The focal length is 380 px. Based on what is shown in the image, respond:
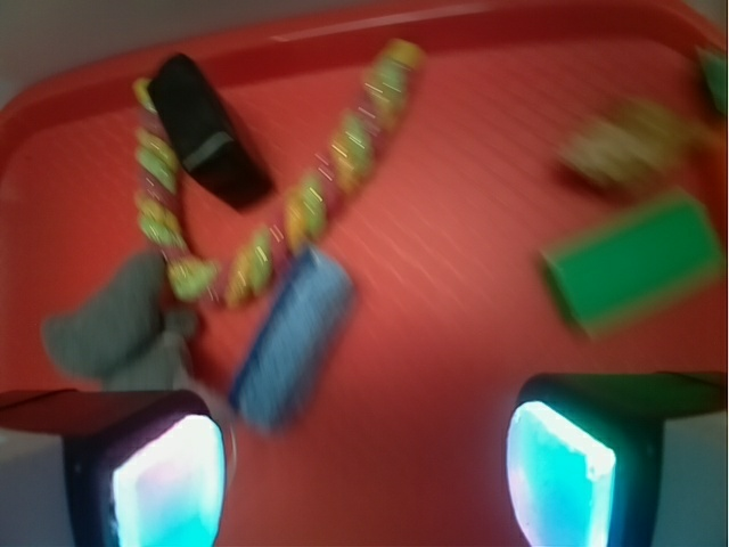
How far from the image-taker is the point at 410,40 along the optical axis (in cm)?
18.1

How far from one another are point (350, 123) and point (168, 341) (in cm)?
13.5

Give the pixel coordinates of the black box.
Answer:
(210,129)

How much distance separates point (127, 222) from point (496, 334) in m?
0.200

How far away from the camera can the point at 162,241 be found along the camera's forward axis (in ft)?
0.613

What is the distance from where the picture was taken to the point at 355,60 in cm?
18.8

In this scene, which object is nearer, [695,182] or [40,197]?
[695,182]

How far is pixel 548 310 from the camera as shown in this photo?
165 millimetres

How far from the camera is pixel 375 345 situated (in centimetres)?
17.4

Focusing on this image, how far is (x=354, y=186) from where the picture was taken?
0.181m

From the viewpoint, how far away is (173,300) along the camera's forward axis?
7.25 inches

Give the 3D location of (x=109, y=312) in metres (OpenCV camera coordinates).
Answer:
(-0.112, 0.016, 0.173)

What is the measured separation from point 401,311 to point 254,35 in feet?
0.518

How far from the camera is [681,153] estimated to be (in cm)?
15.3

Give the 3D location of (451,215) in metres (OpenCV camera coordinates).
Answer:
(0.049, -0.029, 0.175)

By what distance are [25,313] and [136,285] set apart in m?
0.097
